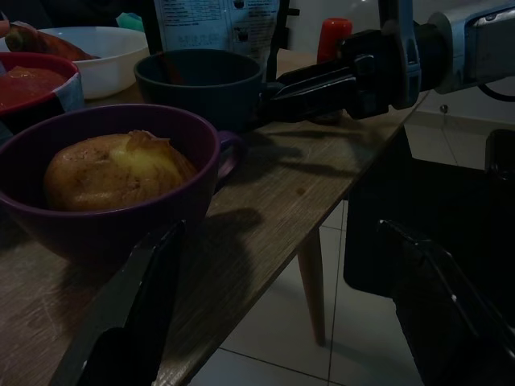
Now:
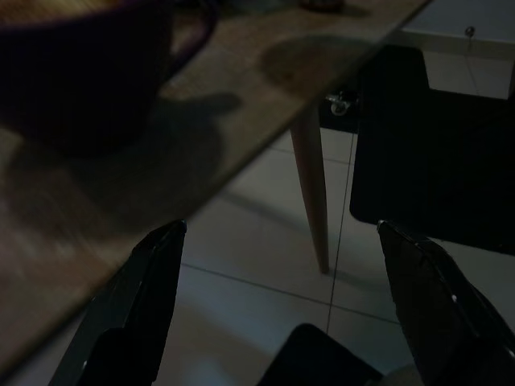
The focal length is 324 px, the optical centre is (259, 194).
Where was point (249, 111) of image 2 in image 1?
[270, 228]
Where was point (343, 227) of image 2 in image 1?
[337, 295]
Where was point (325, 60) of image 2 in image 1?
[330, 175]
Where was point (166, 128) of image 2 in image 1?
[199, 245]
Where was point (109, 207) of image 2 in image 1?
hidden
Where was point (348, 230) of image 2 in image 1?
[343, 298]
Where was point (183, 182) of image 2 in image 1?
[218, 303]
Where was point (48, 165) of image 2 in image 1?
[98, 283]
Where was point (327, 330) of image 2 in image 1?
out of view
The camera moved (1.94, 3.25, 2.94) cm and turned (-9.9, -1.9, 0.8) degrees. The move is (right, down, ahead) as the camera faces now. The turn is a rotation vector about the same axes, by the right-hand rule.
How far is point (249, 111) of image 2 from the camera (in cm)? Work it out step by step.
Match in image 1: (270, 228)
Lens distortion: small
With the camera's turn undone = (270, 228) rotated by (9.9, 1.9, -0.8) degrees = (281, 172)
Disparity in y = 172 - 111 = 61 px
Pixels from centre = 172 - 194 = -22 px
Depth = (focal length × move down - pixels from centre × move ahead) / disparity = (324 × 3.25 - (-22) × 2.94) / 61 = (1053 - (-64.68)) / 61 = 1117.68 / 61 = 18.3 cm
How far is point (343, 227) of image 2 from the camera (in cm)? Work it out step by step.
Match in image 1: (337, 295)
Lens distortion: small
With the camera's turn undone = (337, 295) rotated by (9.9, 1.9, -0.8) degrees = (346, 236)
Disparity in y = 236 - 227 = 9 px, too small to triangulate
Depth by eye ≈ 104.2 cm
